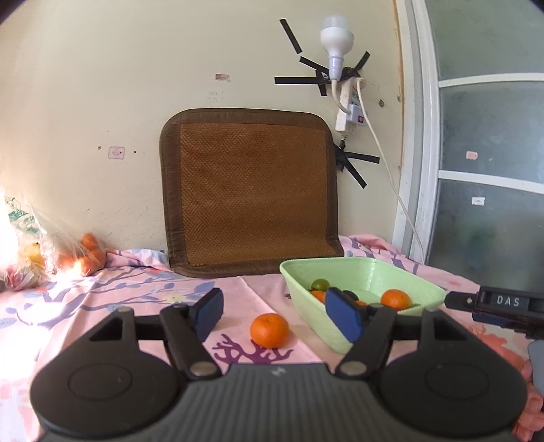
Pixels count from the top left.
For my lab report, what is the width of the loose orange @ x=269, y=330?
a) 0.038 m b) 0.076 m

a)

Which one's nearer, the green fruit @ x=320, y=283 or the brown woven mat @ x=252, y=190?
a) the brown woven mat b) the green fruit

b)

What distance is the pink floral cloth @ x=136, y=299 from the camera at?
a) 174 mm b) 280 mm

b)

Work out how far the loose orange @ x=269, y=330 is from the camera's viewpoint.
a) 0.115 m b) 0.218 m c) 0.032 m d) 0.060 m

b)

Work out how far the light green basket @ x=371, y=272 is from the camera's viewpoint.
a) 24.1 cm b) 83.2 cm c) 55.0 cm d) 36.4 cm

d)

